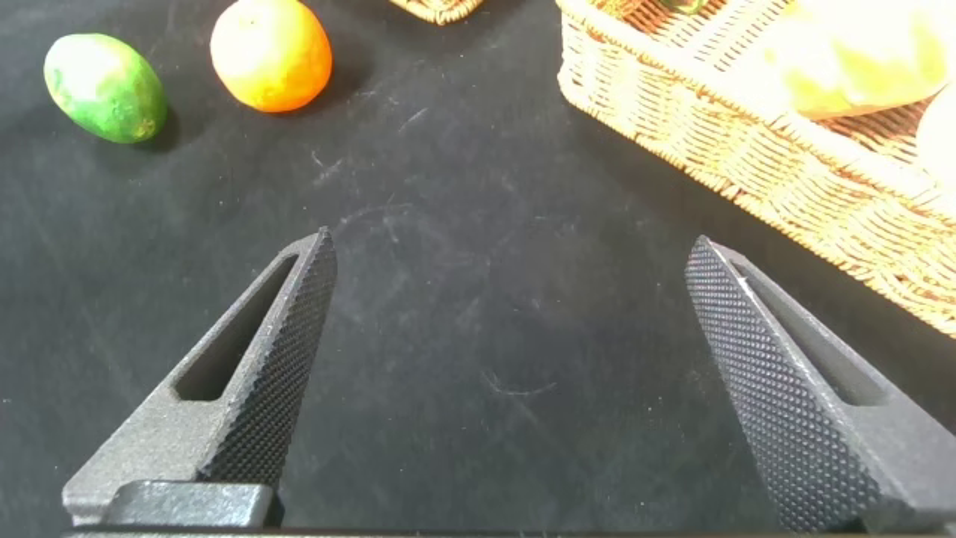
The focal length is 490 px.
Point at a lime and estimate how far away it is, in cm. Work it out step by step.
Pixel: (103, 90)
Edge pixels: (78, 124), (134, 49)
Size in the image = √((134 − 78)² + (124 − 49)²) = 94 px
True size ≈ 6.3 cm
Depth = focal length × true size / size in the image = 490 × 6.3 / 94 = 32.8 cm
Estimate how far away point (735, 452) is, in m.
0.214
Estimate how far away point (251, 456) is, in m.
0.081
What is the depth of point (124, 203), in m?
0.335
